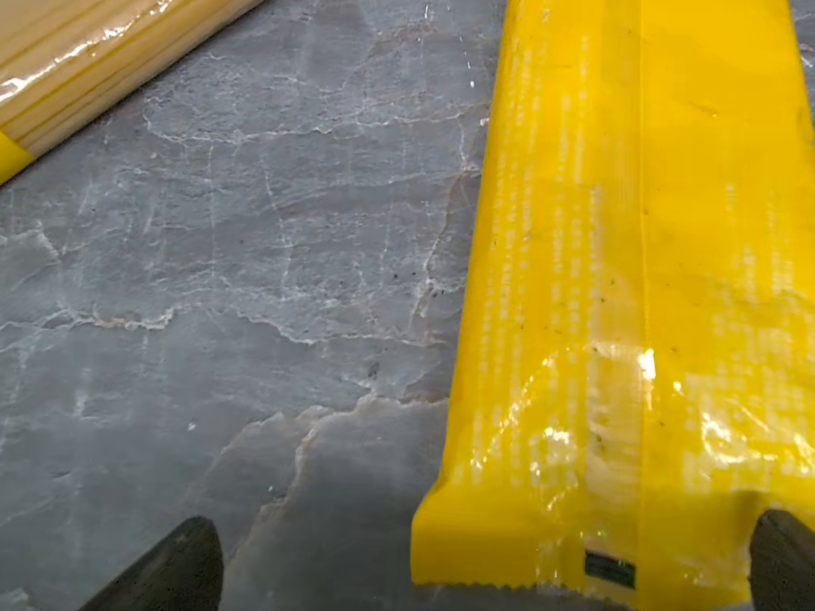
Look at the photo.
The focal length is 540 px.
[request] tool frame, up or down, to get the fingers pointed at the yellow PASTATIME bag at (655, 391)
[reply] The gripper should go up.
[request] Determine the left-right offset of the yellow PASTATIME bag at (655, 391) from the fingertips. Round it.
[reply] Probably 3 centimetres right.
